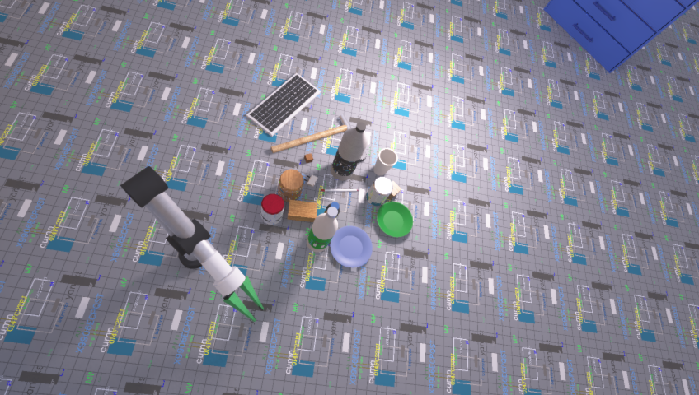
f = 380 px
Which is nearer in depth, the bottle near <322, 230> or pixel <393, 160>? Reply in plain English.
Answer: The bottle near <322, 230> is closer.
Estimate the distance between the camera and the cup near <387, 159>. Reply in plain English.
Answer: 1.50m.
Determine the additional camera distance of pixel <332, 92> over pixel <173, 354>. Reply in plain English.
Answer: It's 0.50m deeper.
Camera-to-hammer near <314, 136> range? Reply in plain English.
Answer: Maybe 1.49m.
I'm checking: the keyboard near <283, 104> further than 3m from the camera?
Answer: No.
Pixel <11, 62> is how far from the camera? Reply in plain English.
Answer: Looks like 1.37m.
